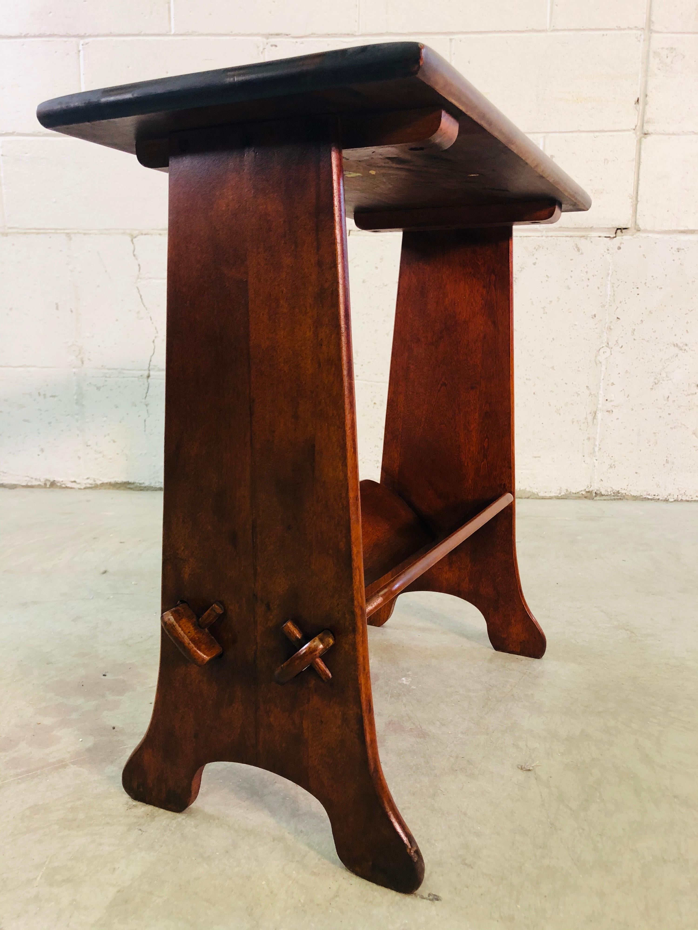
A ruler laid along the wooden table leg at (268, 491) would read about 22 inches.
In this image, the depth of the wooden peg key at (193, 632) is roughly 32 inches.
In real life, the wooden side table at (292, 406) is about 24 inches long.
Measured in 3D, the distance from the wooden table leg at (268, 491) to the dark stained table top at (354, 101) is 11 inches.
